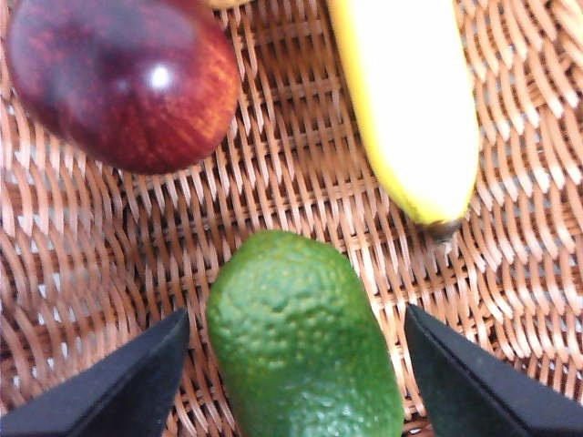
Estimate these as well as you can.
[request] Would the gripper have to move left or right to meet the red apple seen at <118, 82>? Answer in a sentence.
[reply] With respect to the fingers, the red apple seen at <118, 82> is located on the left.
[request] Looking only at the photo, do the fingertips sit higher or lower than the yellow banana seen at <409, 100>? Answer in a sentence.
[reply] The fingertips are lower in the photo.
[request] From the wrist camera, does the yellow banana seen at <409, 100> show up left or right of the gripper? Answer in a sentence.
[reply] The yellow banana seen at <409, 100> lies to the gripper's right.
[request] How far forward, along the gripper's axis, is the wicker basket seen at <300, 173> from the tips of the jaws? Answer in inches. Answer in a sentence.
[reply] The gripper's remaining advance to be level with the wicker basket seen at <300, 173> is 2.4in.
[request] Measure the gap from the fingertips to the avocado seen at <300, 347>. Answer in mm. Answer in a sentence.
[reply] The distance from the fingertips to the avocado seen at <300, 347> is 14mm.
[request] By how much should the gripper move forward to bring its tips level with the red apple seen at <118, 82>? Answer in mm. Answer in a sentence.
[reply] Only counting the approach direction, the red apple seen at <118, 82> is forward of the fingertip plane by 11mm.
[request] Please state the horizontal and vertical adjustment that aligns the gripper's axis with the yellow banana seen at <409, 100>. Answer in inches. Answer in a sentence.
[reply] In the end effector's frame, pointing the fingers straight at the yellow banana seen at <409, 100> calls for a shift of 1.4in to the right and 2.4in up.
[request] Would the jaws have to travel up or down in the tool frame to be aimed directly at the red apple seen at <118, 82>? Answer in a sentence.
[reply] In the end effector's frame, the vertical direction toward the red apple seen at <118, 82> is up.
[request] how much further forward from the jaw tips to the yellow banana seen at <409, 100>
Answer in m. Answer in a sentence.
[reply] The forward offset of the yellow banana seen at <409, 100> from the gripper's fingertips along the gripper's axis is 0.033m.
